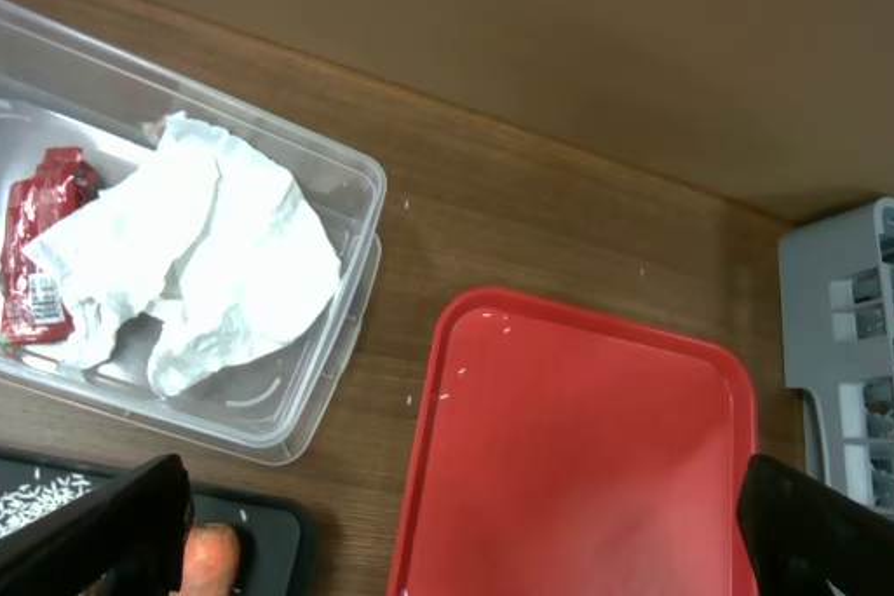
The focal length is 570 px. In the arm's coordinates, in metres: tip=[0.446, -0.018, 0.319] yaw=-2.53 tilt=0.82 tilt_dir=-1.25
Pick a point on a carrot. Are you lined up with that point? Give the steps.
Carrot: pixel (211, 560)
Going straight down, the gripper lands at: (328, 473)
Error right in the image ≈ -0.065 m
Error up in the image ≈ -0.049 m
Image right, in the arm's axes = (cos(yaw), sin(yaw)) = (cos(-2.53), sin(-2.53)) = (-0.819, -0.574)
Image up, in the arm's axes = (-sin(yaw), cos(yaw)) = (0.574, -0.819)
Move = error right × image right + error up × image up = -0.065 × (-0.819, -0.574) + (-0.049) × (0.574, -0.819) = (0.025, 0.077) m
New position = tip + move = (0.446, -0.018) + (0.025, 0.077) = (0.471, 0.059) m
Distance to move = √(0.025² + 0.077²) = 0.081 m
Lined up (within 0.02 m)? 0.081 ≥ 0.02, so no
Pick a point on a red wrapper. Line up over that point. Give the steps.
Red wrapper: pixel (56, 192)
Going straight down, the gripper lands at: (328, 473)
Error right in the image ≈ -0.189 m
Error up in the image ≈ 0.171 m
Image right, in the arm's axes = (cos(yaw), sin(yaw)) = (cos(-2.53), sin(-2.53)) = (-0.819, -0.574)
Image up, in the arm's axes = (-sin(yaw), cos(yaw)) = (0.574, -0.819)
Move = error right × image right + error up × image up = -0.189 × (-0.819, -0.574) + 0.171 × (0.574, -0.819) = (0.253, -0.032) m
New position = tip + move = (0.446, -0.018) + (0.253, -0.032) = (0.699, -0.050) m
Distance to move = √(0.253² + (-0.032)²) = 0.255 m
Lined up to begin with (within 0.02 m)? 0.255 ≥ 0.02, so no
